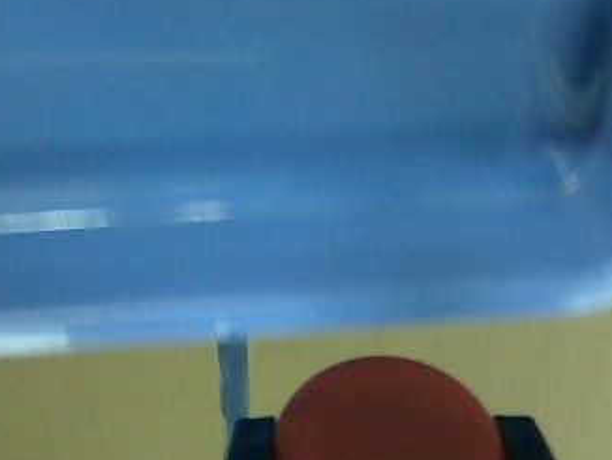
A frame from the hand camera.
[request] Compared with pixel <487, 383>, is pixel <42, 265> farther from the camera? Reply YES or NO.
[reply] NO
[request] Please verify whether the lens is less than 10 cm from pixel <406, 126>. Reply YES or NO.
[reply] NO
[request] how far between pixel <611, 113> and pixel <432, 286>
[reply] about 6.9 cm
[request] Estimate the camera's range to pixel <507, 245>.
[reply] about 24.6 cm
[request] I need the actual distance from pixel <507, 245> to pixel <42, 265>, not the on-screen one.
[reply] about 13.0 cm
